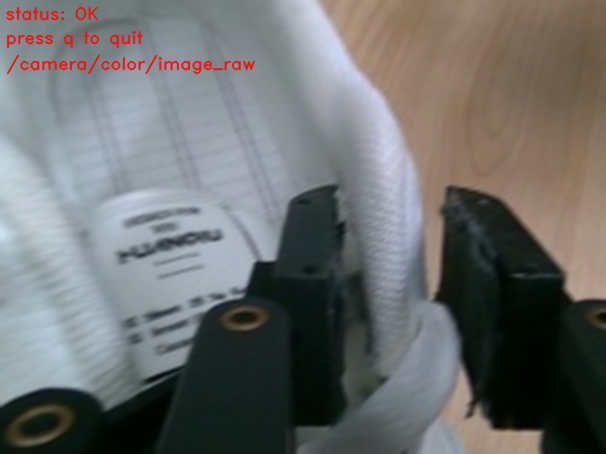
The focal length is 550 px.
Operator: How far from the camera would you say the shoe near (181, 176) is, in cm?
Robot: 15.3 centimetres
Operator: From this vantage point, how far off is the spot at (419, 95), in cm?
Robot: 22.0 centimetres
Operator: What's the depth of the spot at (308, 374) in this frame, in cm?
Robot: 7.8 centimetres
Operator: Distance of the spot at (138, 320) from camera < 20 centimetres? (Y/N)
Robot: Y
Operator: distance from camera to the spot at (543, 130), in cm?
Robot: 23.3 centimetres
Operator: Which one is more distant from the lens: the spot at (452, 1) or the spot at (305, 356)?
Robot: The spot at (452, 1)
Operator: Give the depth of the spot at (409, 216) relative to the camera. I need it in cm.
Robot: 10.0 centimetres
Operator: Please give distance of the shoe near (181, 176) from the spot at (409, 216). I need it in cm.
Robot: 7.6 centimetres
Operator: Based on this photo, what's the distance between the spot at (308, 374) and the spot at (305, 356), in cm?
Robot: 0.3 centimetres
